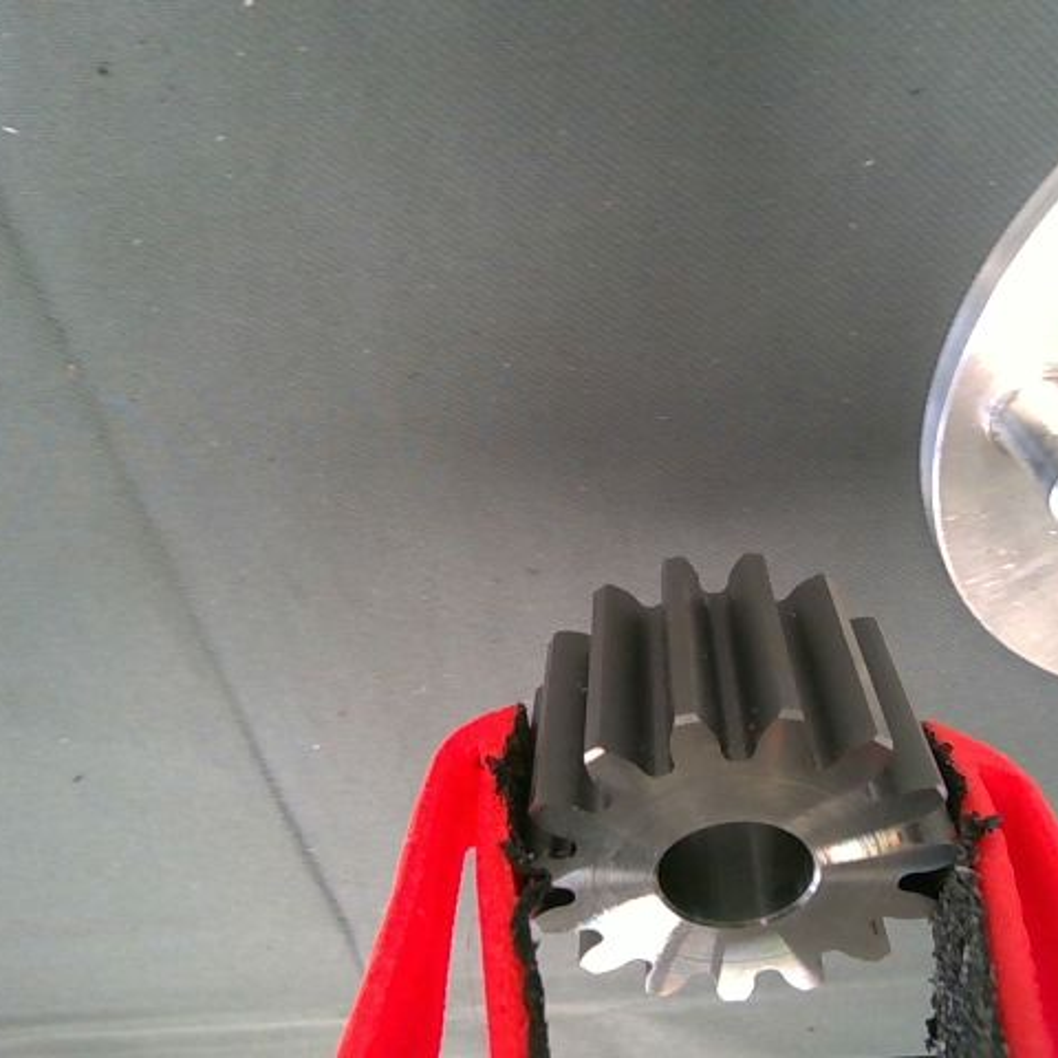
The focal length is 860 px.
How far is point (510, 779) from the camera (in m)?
0.083
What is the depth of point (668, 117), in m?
0.117
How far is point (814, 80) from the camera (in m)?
0.115
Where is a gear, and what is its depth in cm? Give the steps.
Location: (739, 799)
Opposite edges: (533, 791), (935, 764)
Size in pixels = sqrt((935 - 533)^2 + (791 - 764)^2) = 403 px
Real size ≈ 3.7 cm
Distance = focal length * real size / size in pixels = 860 * 3.7 / 403 = 7.9 cm
